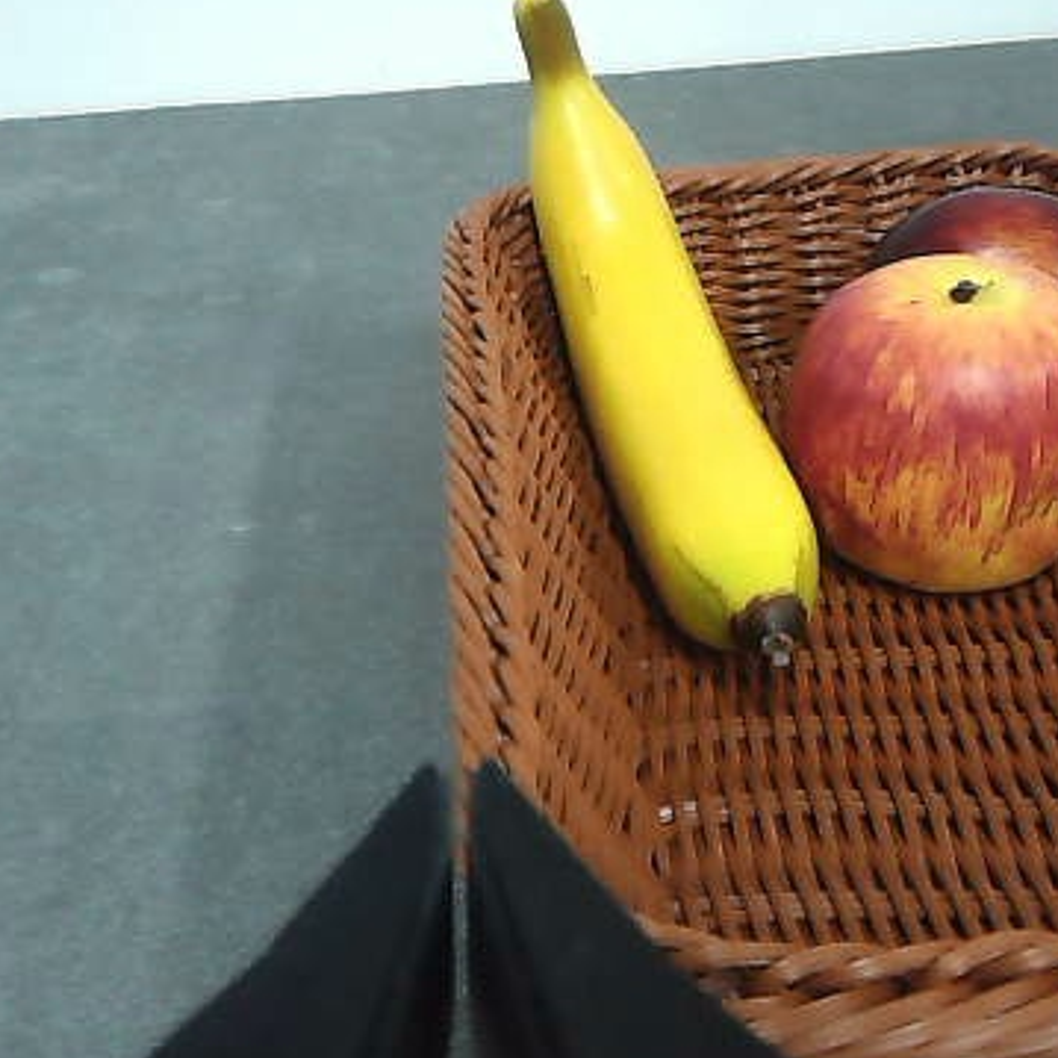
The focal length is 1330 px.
Operator: Working leftmost-first in the camera view, which should be grasped before the other, the red apple or the yellow banana?
Robot: the yellow banana
Operator: With image rows numbered from the top starting at zero, is the row number of the red apple smaller than that of the darker red fruit at column 1015, row 231?
Robot: no
Operator: To slide the yellow banana until it touches the red apple, which way, left or right, must the yellow banana be pushed as seen in the image?
Robot: right
Operator: If objects were handed over in order from the top of the image to the bottom, which of the red apple or the darker red fruit at column 1015, row 231 would be handed over first?
Robot: the darker red fruit
Operator: Pushed sideways the short way to the frame's border, which border does the darker red fruit at column 1015, row 231 hit, left or right?
Robot: right
